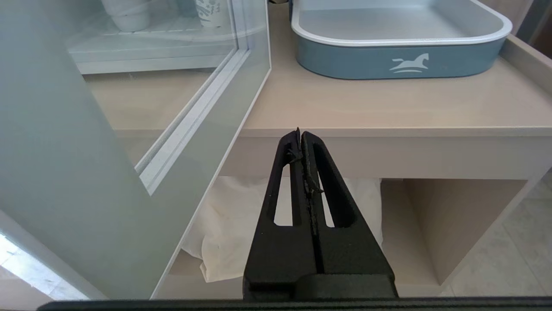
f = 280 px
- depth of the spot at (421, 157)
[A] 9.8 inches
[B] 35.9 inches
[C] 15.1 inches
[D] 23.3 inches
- [C]
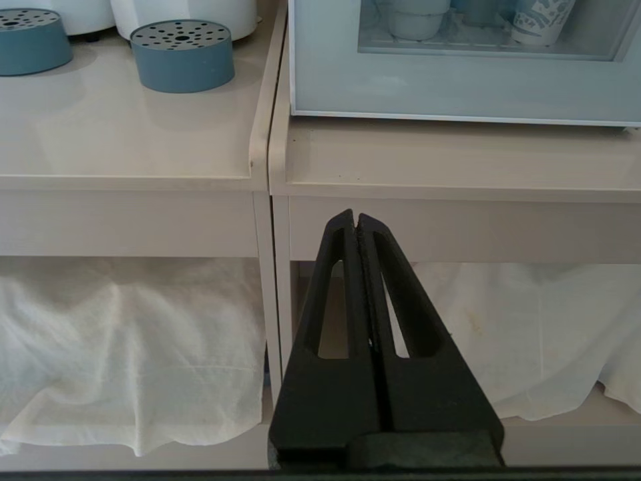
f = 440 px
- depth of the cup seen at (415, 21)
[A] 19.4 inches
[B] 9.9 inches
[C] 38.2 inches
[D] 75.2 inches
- [A]
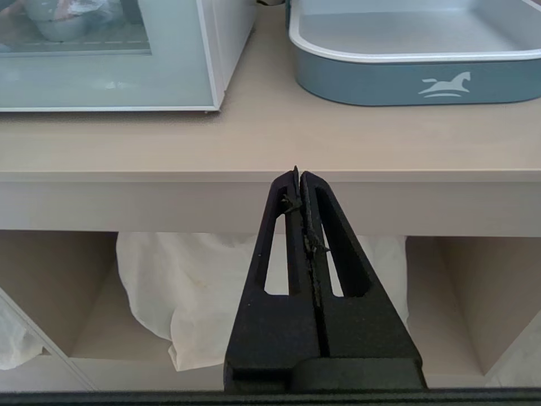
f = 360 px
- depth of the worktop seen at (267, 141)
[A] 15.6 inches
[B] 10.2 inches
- [A]
